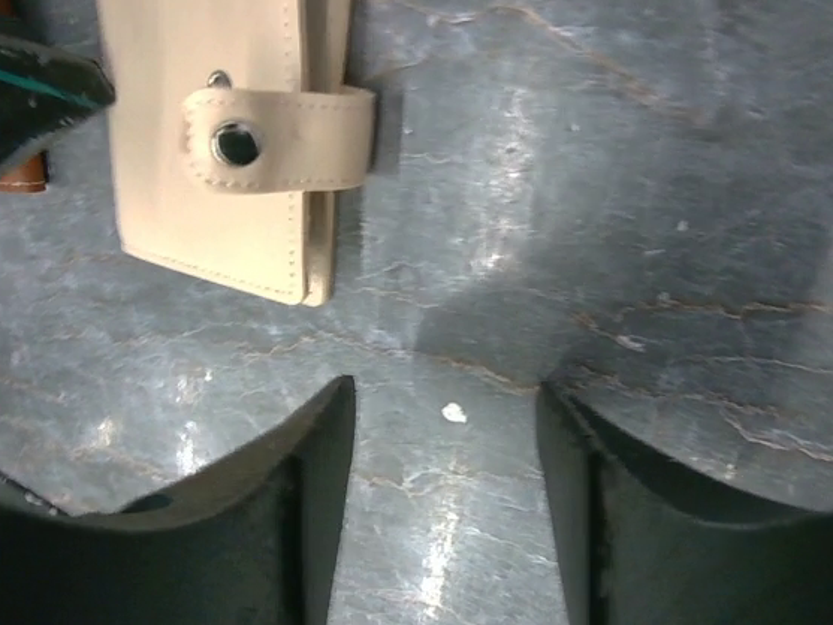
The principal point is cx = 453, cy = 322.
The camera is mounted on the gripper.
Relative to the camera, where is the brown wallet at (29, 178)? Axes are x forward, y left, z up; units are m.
(0.204, 0.149, 0.050)

